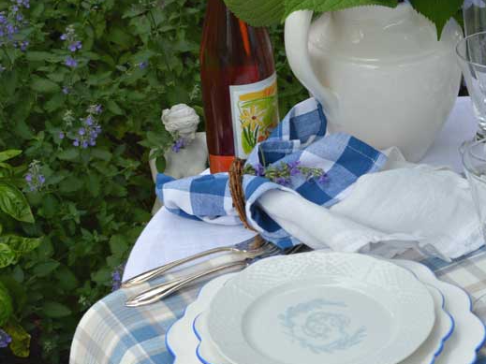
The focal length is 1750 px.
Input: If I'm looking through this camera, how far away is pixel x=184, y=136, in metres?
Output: about 2.396 m
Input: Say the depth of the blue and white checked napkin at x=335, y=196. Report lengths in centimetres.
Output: about 175.3 cm
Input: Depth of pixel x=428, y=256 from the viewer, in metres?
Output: about 1.708 m
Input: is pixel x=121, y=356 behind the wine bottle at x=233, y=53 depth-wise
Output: no
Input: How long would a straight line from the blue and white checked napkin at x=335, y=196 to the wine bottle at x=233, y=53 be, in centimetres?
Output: about 26.3 cm
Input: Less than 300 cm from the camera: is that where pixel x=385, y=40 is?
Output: yes
